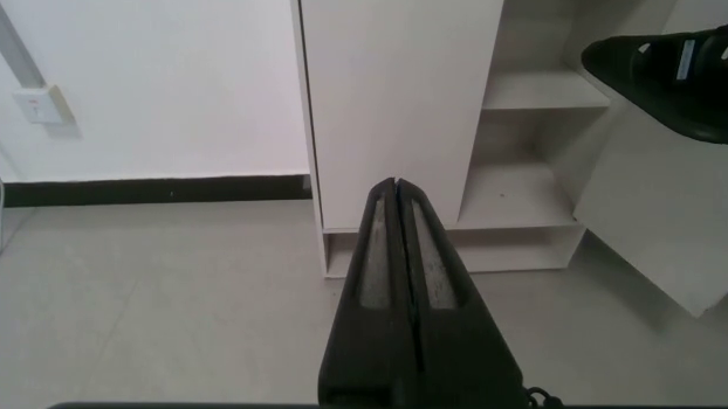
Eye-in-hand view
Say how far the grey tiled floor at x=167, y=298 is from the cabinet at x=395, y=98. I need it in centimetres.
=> Somewhere around 45.4 centimetres.
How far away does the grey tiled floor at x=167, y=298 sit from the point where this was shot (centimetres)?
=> I'd estimate 58.0 centimetres.
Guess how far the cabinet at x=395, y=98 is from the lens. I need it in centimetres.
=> It's 41.8 centimetres away.
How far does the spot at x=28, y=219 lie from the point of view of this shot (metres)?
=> I'd say 0.694 metres.
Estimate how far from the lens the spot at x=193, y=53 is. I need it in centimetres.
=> Maybe 57.6 centimetres.
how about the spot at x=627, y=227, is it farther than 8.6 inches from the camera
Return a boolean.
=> true
